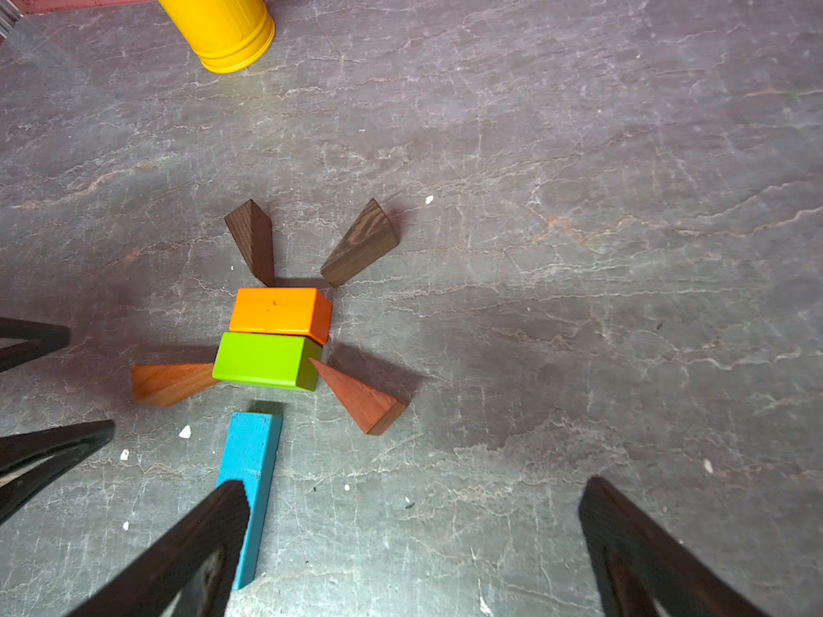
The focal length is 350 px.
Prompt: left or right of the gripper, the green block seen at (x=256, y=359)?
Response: Left.

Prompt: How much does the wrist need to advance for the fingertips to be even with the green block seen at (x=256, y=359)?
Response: Around 12.4 cm.

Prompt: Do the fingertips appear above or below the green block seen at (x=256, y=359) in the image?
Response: Below.

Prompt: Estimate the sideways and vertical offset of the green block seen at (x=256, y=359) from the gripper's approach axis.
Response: 10.0 cm to the left, 4.3 cm down.

